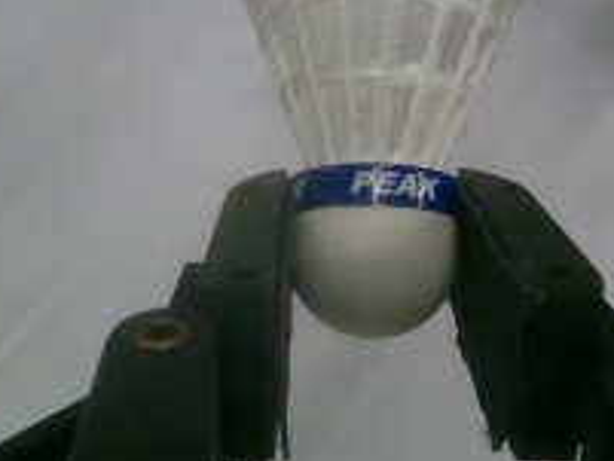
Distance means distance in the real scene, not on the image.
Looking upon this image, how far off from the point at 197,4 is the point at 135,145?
3.33 inches

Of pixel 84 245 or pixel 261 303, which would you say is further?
pixel 84 245

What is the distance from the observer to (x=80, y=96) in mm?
299

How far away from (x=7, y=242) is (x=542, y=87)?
287mm

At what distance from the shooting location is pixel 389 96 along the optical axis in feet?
0.289

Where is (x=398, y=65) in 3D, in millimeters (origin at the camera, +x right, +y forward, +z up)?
(12, 87, 22)

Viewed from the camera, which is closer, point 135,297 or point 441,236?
point 441,236

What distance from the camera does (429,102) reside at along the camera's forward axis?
0.089 metres

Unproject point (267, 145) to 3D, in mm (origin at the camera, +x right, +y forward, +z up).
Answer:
(-19, 315, 41)

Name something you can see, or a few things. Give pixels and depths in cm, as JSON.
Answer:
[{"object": "shuttlecock", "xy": [392, 4], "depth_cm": 8.4}]

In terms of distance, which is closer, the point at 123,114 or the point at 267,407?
the point at 267,407

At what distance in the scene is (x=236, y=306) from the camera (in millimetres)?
73

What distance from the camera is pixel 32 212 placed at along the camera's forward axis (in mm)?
278

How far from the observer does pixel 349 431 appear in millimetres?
284

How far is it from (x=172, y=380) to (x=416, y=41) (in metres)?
0.053

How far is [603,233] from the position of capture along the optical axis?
348mm

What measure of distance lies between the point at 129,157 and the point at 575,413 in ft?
0.823

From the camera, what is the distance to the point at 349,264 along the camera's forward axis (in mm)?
88
